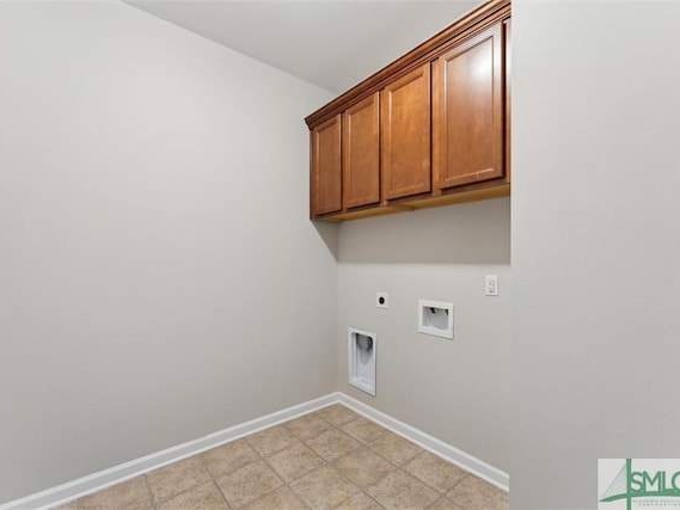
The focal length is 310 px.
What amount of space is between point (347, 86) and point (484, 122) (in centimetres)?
154

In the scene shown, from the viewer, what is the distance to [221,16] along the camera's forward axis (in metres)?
1.85

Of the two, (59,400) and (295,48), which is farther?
(295,48)

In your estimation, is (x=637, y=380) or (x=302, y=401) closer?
(x=637, y=380)

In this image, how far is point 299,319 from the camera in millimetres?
2529

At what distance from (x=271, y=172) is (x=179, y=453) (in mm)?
2004

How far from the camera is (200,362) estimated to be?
2.05 m

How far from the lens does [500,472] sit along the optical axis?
1.71 meters

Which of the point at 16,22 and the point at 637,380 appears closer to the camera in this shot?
the point at 637,380

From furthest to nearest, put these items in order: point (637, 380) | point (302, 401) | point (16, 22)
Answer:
point (302, 401), point (16, 22), point (637, 380)

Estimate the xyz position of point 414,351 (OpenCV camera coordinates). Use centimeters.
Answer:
(53, 69, 219)

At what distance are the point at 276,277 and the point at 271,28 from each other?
5.52 feet

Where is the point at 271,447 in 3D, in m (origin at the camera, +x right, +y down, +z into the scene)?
(-0.46, 1.29, 2.05)

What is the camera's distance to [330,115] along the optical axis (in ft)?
7.72

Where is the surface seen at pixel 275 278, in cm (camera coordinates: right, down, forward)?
(-50, 19, 239)

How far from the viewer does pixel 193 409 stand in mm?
2012

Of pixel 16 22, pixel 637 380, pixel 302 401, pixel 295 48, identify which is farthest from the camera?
pixel 302 401

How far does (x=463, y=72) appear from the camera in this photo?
1559mm

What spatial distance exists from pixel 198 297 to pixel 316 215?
1.08 metres

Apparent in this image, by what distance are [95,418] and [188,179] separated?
1.48 m

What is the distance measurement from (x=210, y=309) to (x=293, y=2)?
76.6 inches

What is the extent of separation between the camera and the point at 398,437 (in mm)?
2166

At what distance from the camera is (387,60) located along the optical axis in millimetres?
2245
